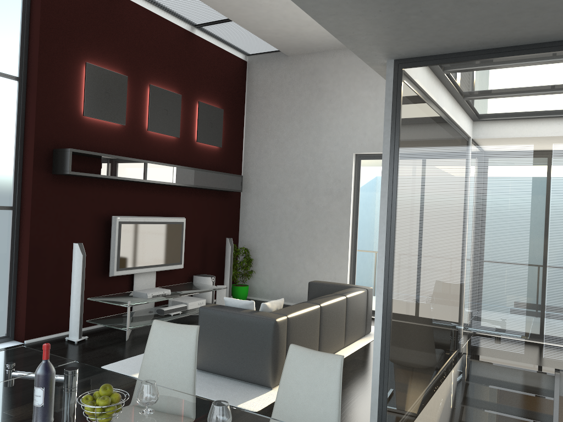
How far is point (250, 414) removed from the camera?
219 centimetres

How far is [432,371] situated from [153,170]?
16.3ft

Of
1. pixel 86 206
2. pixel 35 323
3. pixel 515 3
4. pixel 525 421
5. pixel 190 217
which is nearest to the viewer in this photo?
pixel 515 3

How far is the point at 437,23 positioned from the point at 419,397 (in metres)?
2.25

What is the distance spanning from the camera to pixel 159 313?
6699 millimetres

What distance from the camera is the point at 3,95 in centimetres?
551

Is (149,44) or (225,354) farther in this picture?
(149,44)

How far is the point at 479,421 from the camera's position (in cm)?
293

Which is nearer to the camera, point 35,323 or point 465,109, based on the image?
point 465,109

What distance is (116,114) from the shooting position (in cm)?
659

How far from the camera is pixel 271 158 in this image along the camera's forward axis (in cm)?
900

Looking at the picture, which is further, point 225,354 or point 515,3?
point 225,354

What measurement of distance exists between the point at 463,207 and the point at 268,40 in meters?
6.01

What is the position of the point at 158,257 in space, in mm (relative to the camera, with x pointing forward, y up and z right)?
(7176, -684, -1817)

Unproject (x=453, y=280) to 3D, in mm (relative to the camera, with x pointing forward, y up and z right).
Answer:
(3023, -431, 1065)

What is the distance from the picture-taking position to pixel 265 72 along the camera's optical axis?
29.9 ft

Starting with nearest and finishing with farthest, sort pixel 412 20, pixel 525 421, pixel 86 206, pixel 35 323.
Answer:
1. pixel 412 20
2. pixel 525 421
3. pixel 35 323
4. pixel 86 206

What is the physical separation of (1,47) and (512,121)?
5362 mm

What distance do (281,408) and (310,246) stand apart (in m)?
6.12

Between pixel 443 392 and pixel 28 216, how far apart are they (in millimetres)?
4836

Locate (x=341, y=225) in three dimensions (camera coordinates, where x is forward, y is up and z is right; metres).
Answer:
(8.29, -0.24, 1.02)

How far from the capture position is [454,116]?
9.99 feet

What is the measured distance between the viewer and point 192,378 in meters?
2.77
